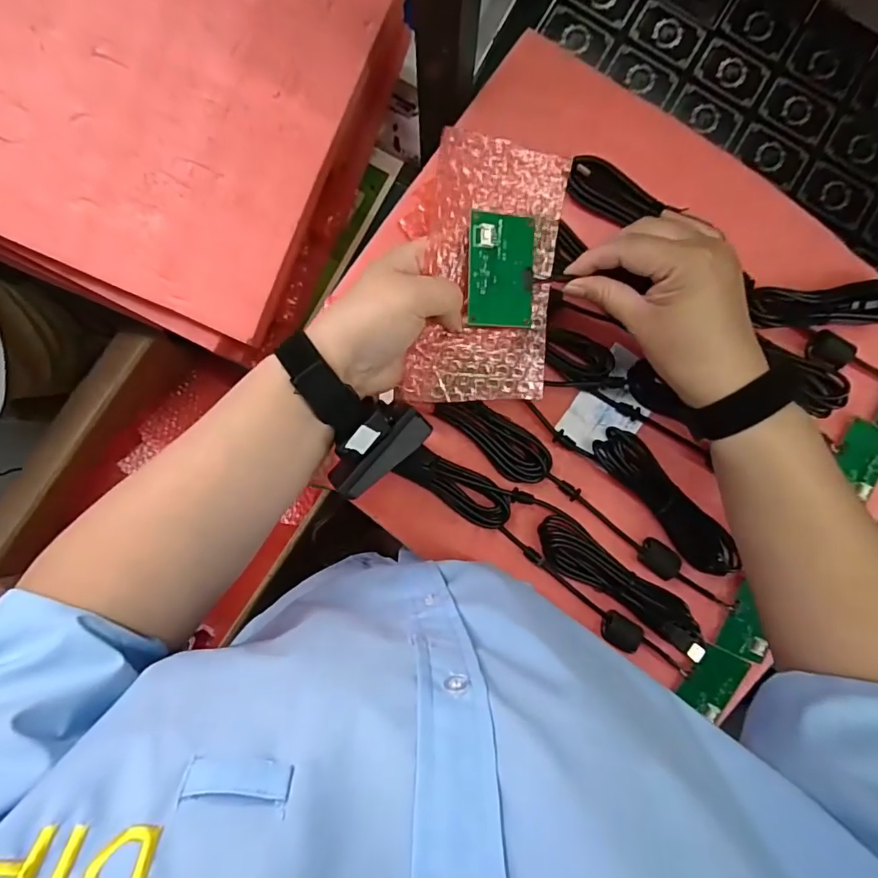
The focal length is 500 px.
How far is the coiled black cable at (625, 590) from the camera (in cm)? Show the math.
Opposite edges: (538, 525), (705, 648)
Physical size ≈ 17.4 cm
Apparent size = √((705 - 538)² + (648 - 525)²) = 207 px
Depth = focal length · physical size / apparent size = 500 · 17.4 / 207 = 42.0 cm
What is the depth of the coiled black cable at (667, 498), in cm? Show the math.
Opposite edges: (606, 431), (737, 571)
Physical size ≈ 16.1 cm
Apparent size = √((737 - 606)² + (571 - 431)²) = 192 px
Depth = focal length · physical size / apparent size = 500 · 16.1 / 192 = 41.9 cm
